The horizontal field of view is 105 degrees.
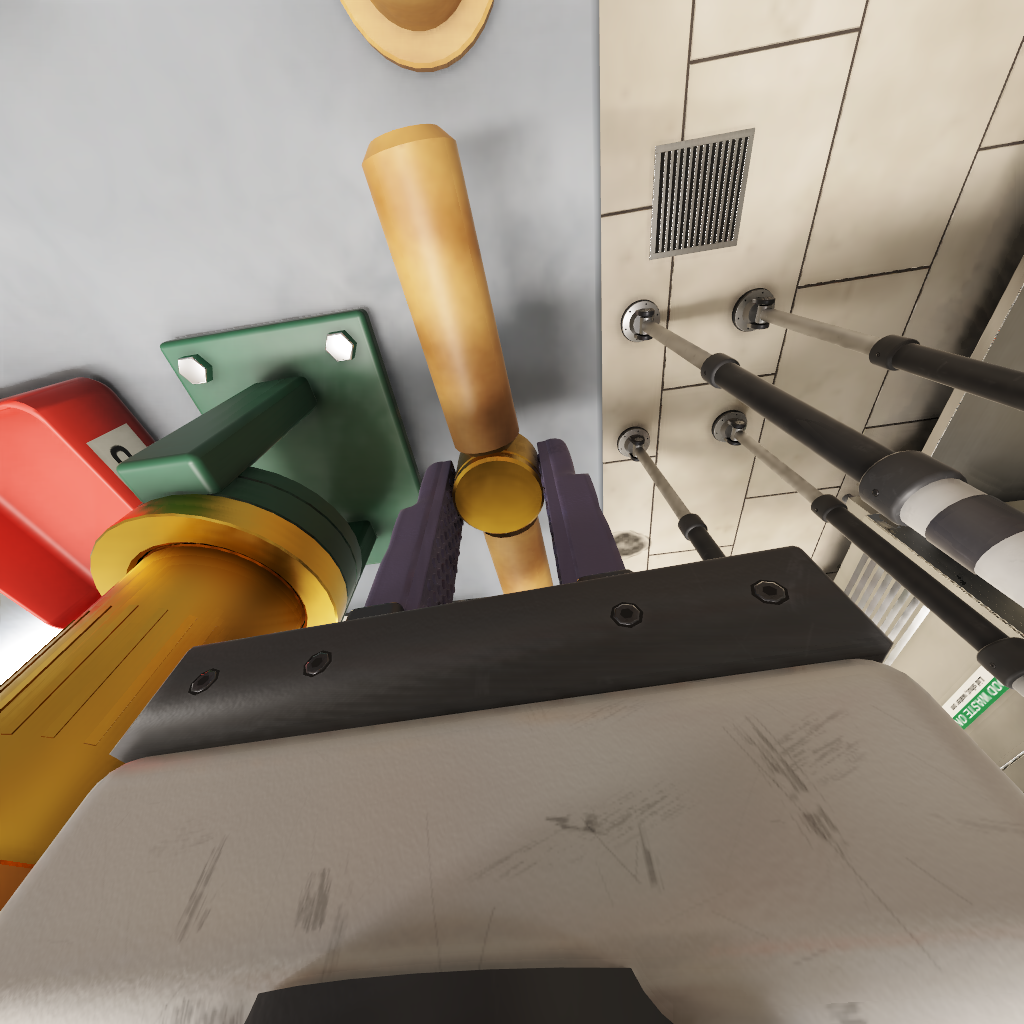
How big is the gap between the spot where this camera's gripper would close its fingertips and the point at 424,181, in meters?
0.089

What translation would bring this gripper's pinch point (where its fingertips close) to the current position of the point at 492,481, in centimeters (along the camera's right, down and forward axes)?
(-0.2, 0.5, -2.2)

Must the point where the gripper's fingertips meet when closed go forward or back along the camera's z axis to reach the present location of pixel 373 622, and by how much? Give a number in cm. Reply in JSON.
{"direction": "back", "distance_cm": 8.3}

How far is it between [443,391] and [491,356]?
0.018 m

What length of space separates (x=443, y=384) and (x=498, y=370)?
1.7 cm

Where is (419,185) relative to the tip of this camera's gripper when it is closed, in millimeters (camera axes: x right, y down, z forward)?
(-16, -58, -65)

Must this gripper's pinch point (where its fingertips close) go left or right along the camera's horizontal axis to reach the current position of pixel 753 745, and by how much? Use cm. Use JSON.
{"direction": "right", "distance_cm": 3.1}

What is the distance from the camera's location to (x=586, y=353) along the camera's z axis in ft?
0.644

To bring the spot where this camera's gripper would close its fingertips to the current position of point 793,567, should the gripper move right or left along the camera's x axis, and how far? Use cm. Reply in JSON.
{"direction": "right", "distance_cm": 4.8}

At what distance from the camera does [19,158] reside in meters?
0.150

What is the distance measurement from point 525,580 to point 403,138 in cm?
13.5

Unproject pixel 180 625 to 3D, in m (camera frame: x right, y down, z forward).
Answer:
(-0.089, 0.030, 0.104)

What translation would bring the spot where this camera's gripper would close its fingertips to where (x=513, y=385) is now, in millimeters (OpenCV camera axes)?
(6, -51, 53)

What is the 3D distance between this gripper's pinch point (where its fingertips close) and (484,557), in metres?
0.132

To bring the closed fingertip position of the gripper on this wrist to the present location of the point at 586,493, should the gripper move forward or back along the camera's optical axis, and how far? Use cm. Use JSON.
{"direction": "back", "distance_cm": 4.3}

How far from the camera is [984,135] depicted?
806 mm

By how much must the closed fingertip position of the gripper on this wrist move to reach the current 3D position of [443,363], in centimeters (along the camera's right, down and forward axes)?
(-1.5, -2.7, -4.2)

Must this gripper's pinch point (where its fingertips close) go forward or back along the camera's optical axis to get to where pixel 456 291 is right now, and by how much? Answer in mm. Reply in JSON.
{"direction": "back", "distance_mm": 53}

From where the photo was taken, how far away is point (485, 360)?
4.35 inches

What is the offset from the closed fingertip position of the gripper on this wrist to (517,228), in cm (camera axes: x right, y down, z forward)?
(0.7, -10.6, 1.4)
